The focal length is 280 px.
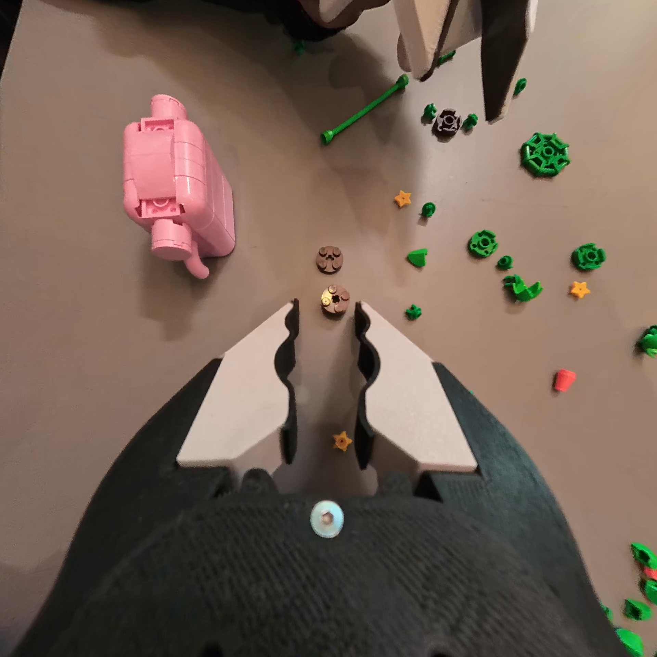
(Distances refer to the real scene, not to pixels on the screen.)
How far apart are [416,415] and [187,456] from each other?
58mm

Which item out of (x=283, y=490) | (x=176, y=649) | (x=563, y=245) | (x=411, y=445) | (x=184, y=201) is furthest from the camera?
(x=563, y=245)

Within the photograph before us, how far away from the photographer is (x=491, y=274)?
0.165 m

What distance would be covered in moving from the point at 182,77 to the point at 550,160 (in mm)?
241

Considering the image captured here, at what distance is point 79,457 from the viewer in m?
0.147

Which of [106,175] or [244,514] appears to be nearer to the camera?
[244,514]

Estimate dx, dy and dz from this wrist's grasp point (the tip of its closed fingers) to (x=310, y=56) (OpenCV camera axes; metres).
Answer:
(-0.012, -0.166, 0.031)

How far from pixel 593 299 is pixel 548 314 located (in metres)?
0.029

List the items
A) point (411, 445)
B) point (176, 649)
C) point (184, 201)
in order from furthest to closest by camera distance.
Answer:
1. point (184, 201)
2. point (411, 445)
3. point (176, 649)

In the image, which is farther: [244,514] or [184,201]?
[184,201]

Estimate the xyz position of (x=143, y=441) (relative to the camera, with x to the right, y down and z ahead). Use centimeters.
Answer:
(-4.5, 2.8, 6.7)

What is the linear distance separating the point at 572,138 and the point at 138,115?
0.279m

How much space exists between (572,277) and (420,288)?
0.092 meters

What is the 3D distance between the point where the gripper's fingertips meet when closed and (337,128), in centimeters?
11.2

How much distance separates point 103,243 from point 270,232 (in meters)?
0.099

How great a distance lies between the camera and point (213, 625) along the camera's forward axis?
3.9cm

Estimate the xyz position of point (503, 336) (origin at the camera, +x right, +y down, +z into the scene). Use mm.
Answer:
(102, 4, 160)

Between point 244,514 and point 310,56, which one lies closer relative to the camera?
point 244,514

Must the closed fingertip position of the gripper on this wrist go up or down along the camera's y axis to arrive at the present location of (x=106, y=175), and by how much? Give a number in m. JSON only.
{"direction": "up", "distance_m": 0.080}

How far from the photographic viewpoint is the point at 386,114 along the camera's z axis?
178 mm

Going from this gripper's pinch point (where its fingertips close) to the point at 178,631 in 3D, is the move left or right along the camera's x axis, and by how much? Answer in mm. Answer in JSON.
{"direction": "left", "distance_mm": 21}

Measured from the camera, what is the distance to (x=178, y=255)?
12.6 centimetres

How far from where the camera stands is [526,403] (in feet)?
0.507

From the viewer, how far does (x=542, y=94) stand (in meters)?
0.182

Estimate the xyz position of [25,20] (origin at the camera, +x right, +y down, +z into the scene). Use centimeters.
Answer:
(-20.2, -20.5, 18.3)

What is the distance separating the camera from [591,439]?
0.152m

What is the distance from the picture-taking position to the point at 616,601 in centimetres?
14.1
